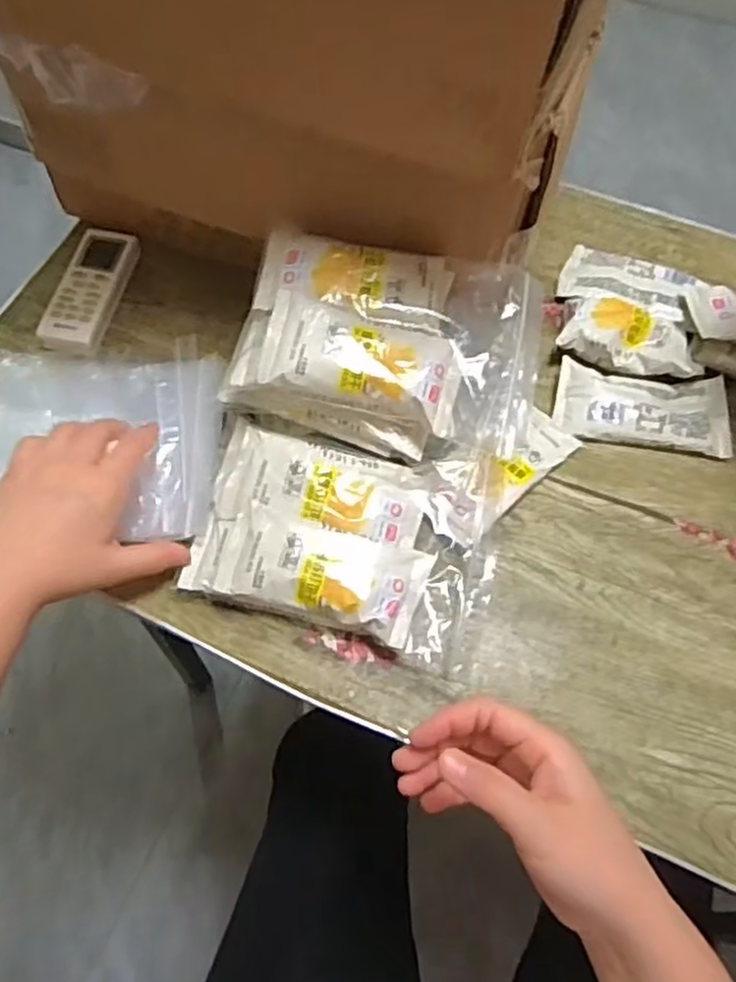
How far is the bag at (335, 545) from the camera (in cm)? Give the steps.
Edges: (212, 499), (489, 590)
Physical size ≈ 20.5 cm
Size in the image = √((489 - 212)² + (590 - 499)²) = 292 px
Focal length ≈ 720 px
Distance = focal length × physical size / size in the image = 720 × 20.5 / 292 = 50.5 cm
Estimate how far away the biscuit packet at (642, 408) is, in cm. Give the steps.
Edges: (554, 397), (730, 420)
Physical size ≈ 13.9 cm
Size in the image = √((730 - 554)² + (420 - 397)²) = 177 px
Distance = focal length × physical size / size in the image = 720 × 13.9 / 177 = 56.5 cm
